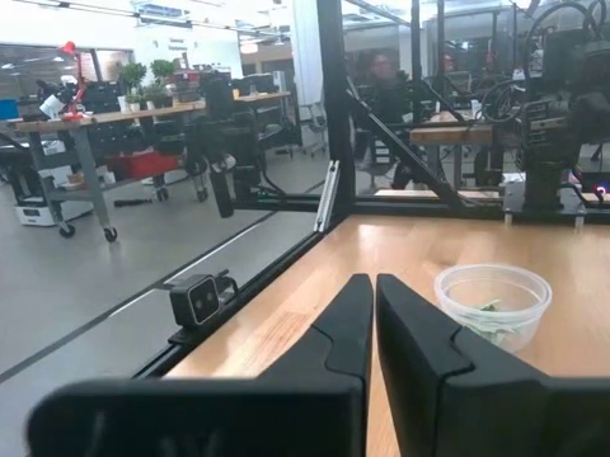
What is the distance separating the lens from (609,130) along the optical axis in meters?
0.45

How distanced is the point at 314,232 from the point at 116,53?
15.731ft

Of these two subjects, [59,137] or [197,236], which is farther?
[59,137]

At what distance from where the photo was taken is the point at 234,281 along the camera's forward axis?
539 millimetres

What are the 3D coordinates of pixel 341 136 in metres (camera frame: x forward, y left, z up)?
(0.788, -0.070, 0.176)

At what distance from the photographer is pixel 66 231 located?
3755 millimetres

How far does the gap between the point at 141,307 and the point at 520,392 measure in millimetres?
2453

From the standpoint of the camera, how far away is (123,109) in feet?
12.43

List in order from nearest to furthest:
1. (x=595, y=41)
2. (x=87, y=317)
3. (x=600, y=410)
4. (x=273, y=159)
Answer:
(x=600, y=410), (x=595, y=41), (x=273, y=159), (x=87, y=317)

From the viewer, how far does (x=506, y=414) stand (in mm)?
43

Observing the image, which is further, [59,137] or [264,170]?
[59,137]

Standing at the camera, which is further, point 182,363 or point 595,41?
point 595,41

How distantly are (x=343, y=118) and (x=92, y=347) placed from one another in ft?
5.79

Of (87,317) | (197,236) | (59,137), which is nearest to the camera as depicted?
(87,317)

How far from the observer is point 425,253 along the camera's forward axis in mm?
605

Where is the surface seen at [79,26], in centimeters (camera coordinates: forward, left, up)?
(439.4, 230.6, 208.3)

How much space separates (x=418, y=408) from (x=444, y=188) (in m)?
0.70

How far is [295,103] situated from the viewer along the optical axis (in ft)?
16.49

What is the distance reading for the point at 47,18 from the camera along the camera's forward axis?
425.8 centimetres

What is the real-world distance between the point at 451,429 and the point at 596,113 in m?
0.54

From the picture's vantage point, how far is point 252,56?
5.08m

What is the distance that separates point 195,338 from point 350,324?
0.41 metres

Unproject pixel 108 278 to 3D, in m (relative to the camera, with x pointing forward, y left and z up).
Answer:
(2.722, 1.244, -0.319)
